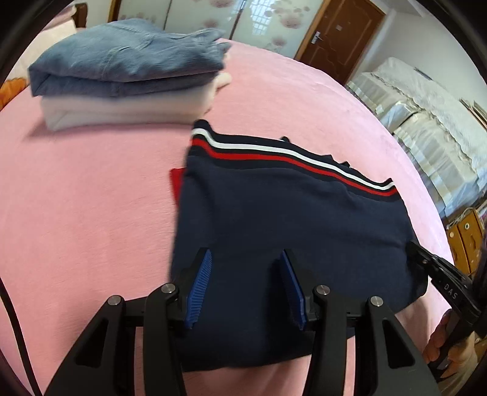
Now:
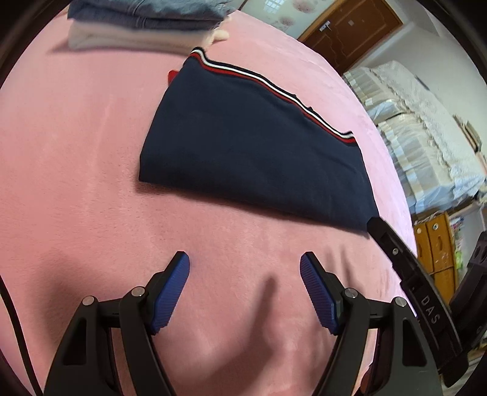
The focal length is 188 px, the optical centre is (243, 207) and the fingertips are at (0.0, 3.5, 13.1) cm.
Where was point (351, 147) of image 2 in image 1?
[394, 203]
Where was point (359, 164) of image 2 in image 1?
[405, 223]
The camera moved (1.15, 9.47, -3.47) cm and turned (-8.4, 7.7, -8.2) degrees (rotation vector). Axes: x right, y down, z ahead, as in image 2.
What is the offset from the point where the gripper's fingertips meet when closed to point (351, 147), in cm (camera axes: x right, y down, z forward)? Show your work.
Match in image 1: (394, 203)
Lens distortion: too large to triangulate
Estimated depth: about 26.6 cm
Right of the camera: about 18.0 cm
Down from the camera: about -10.0 cm
Offset = (right, down, depth) - fingertips = (18.0, -10.0, 26.6) - (0.0, 3.5, 13.1) = (18.0, -13.5, 13.5) cm
Between the fingers? no
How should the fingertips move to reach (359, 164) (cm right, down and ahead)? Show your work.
Match in image 1: (405, 223)
Lens distortion: too large to triangulate
Estimated depth: about 25.8 cm
Right of the camera: about 19.0 cm
Down from the camera: about -7.1 cm
Offset = (right, down, depth) - fingertips = (19.0, -7.1, 25.8) - (0.0, 3.5, 13.1) = (19.0, -10.6, 12.7) cm
Between the fingers? no
